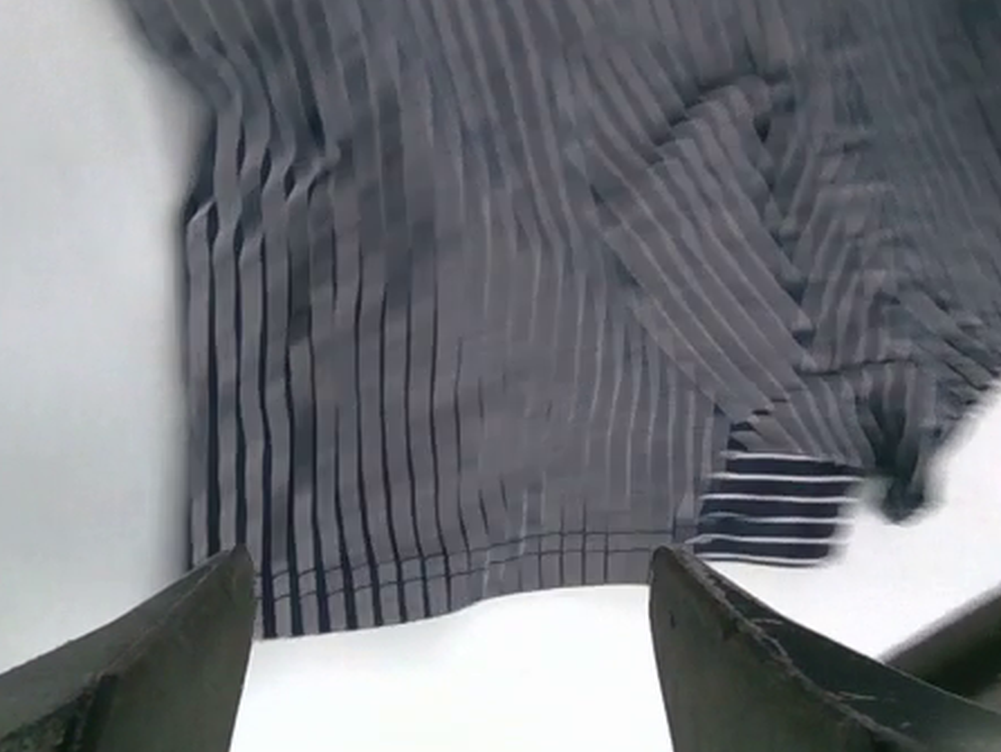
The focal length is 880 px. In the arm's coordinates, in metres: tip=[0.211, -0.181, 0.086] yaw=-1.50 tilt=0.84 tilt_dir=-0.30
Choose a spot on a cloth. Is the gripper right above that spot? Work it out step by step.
Cloth: at (613, 239)
Where the gripper would land: (334, 499)
Offset right in the picture ≈ 0.078 m
Offset up in the picture ≈ 0.067 m
Picture right, in the arm's axes = (cos(yaw), sin(yaw)) = (cos(-1.50), sin(-1.50)) = (0.071, -0.997)
Picture up, in the arm's axes = (-sin(yaw), cos(yaw)) = (0.997, 0.071)
Move = offset right × picture right + offset up × picture up = 0.078 × (0.071, -0.997) + 0.067 × (0.997, 0.071) = (0.072, -0.073) m
New position = tip + move = (0.211, -0.181) + (0.072, -0.073) = (0.283, -0.254) m
Length of the move = √(0.072² + (-0.073)²) = 0.103 m
Lined up (within 0.02 m)? 0.103 ≥ 0.02, so no
